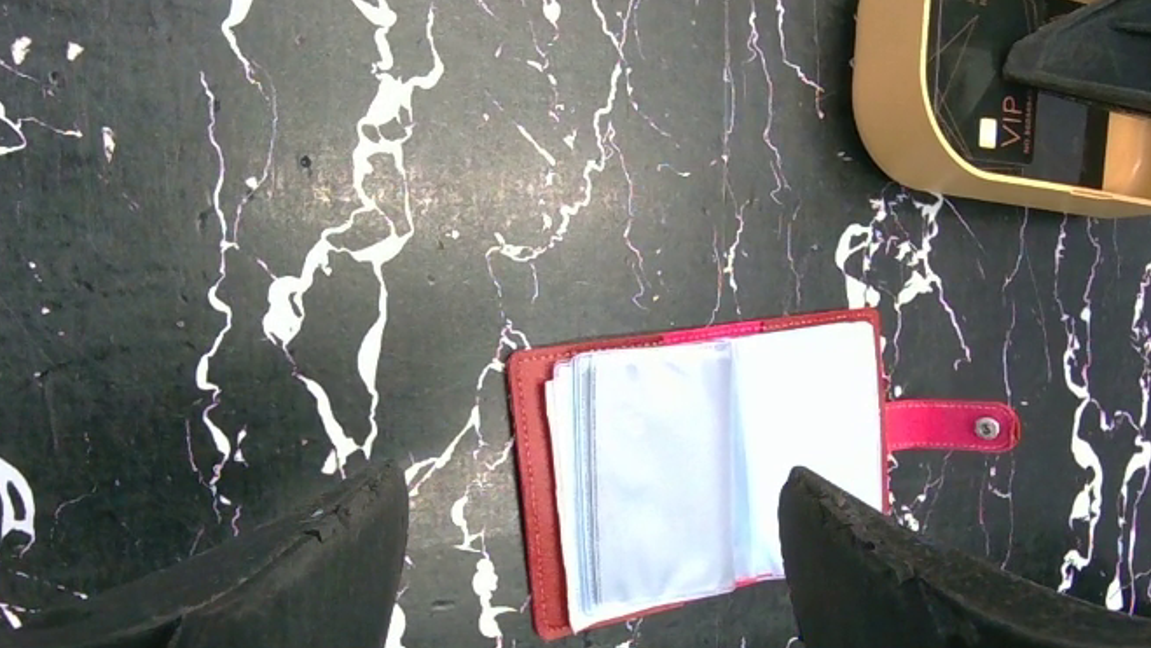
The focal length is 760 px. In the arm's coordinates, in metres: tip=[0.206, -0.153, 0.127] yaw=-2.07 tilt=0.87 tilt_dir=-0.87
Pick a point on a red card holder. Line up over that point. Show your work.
Red card holder: at (933, 423)
Going straight down, the gripper lands at: (460, 415)
Offset right in the image ≈ 0.200 m
Offset up in the image ≈ -0.009 m
Image right, in the arm's axes = (cos(yaw), sin(yaw)) = (cos(-2.07), sin(-2.07)) = (-0.479, -0.878)
Image up, in the arm's axes = (-sin(yaw), cos(yaw)) = (0.878, -0.479)
Move = offset right × image right + offset up × image up = 0.200 × (-0.479, -0.878) + (-0.009) × (0.878, -0.479) = (-0.104, -0.171) m
New position = tip + move = (0.206, -0.153) + (-0.104, -0.171) = (0.102, -0.324) m
Distance to move = √((-0.104)² + (-0.171)²) = 0.200 m
Lined up already (within 0.02 m)? 0.200 ≥ 0.02, so no
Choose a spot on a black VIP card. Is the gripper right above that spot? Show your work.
Black VIP card: at (973, 109)
Going straight down, the gripper lands at: (460, 415)
Offset right in the image ≈ 0.193 m
Offset up in the image ≈ 0.116 m
Image right, in the arm's axes = (cos(yaw), sin(yaw)) = (cos(-2.07), sin(-2.07)) = (-0.479, -0.878)
Image up, in the arm's axes = (-sin(yaw), cos(yaw)) = (0.878, -0.479)
Move = offset right × image right + offset up × image up = 0.193 × (-0.479, -0.878) + 0.116 × (0.878, -0.479) = (0.009, -0.225) m
New position = tip + move = (0.206, -0.153) + (0.009, -0.225) = (0.215, -0.378) m
Distance to move = √(0.009² + (-0.225)²) = 0.225 m
Lined up (within 0.02 m)? 0.225 ≥ 0.02, so no
